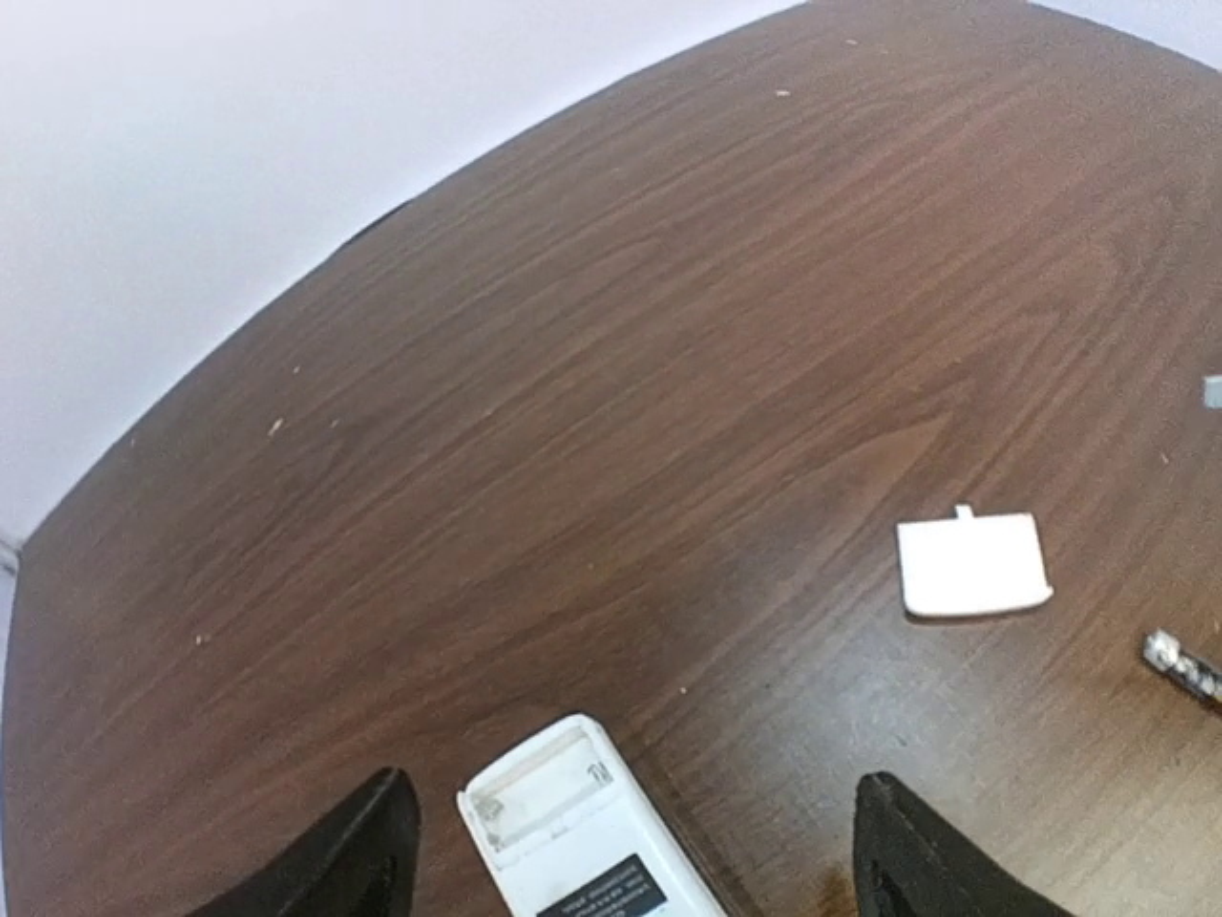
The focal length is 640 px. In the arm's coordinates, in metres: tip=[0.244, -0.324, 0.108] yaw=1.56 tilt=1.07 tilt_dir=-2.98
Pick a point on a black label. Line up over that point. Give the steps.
Black label: pixel (625, 889)
Spot straight below the gripper: (730, 839)
Offset right in the picture ≈ -0.027 m
Offset up in the picture ≈ -0.014 m
Picture right, in the arm's axes = (cos(yaw), sin(yaw)) = (cos(1.56), sin(1.56)) = (0.011, 1.000)
Picture up, in the arm's axes = (-sin(yaw), cos(yaw)) = (-1.000, 0.011)
Move = offset right · picture right + offset up · picture up = -0.027 · (0.011, 1.000) + (-0.014) · (-1.000, 0.011) = (0.014, -0.027) m
New position = tip + move = (0.244, -0.324) + (0.014, -0.027) = (0.258, -0.351) m
Distance to move = √(0.014² + (-0.027)²) = 0.030 m
Lined up before the move (within 0.02 m)? 0.030 ≥ 0.02, so no
